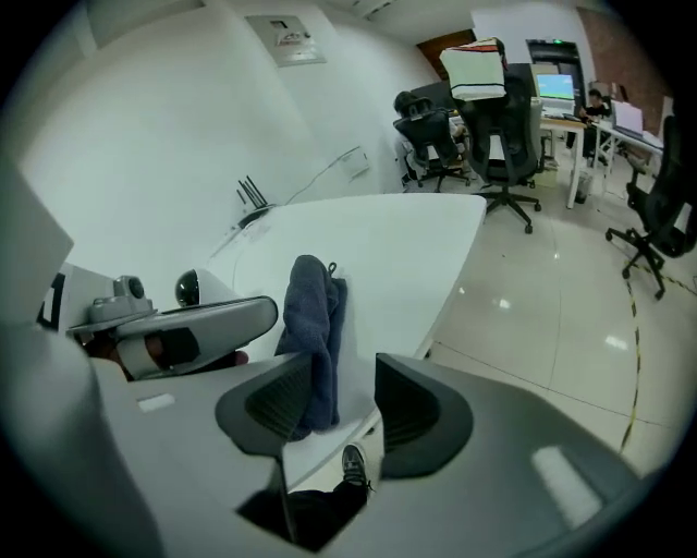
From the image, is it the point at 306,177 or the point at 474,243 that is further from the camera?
the point at 306,177

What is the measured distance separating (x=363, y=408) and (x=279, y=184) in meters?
1.284

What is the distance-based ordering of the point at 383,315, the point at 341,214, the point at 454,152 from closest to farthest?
the point at 383,315, the point at 341,214, the point at 454,152

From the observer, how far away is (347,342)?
0.456ft

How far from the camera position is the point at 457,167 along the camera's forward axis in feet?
5.116

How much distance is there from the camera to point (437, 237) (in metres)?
0.176

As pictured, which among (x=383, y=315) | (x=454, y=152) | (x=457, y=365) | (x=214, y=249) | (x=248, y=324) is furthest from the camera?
(x=454, y=152)

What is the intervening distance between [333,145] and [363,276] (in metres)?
1.245

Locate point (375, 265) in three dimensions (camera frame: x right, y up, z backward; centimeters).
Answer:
(3.5, 1.0, -19.0)

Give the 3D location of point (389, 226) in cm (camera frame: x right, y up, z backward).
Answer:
(6.5, 7.0, -23.2)

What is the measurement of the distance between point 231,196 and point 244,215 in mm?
272

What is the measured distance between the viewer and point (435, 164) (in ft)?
4.489

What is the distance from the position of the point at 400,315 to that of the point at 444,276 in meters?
0.057

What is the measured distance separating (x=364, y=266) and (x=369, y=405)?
0.143m

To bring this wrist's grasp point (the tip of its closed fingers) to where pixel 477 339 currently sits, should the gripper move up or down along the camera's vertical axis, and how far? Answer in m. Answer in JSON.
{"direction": "down", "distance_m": 0.255}

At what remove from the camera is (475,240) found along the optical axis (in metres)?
0.154

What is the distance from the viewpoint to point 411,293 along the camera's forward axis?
0.144 m

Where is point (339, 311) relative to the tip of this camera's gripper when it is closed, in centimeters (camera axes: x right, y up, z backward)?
(0.1, 1.6, -5.5)

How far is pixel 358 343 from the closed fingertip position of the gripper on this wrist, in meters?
0.034

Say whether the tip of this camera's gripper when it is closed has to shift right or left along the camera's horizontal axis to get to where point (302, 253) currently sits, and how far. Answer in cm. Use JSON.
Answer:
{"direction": "left", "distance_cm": 7.1}

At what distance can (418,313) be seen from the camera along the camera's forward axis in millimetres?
128

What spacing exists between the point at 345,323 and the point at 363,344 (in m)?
0.029

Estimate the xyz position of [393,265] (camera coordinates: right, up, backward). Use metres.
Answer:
(0.054, 0.009, -0.177)

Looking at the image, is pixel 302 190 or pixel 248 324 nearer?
pixel 248 324

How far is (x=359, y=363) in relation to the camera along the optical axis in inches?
4.79

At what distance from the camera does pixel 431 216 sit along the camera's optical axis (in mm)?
205

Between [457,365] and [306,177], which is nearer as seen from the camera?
[457,365]
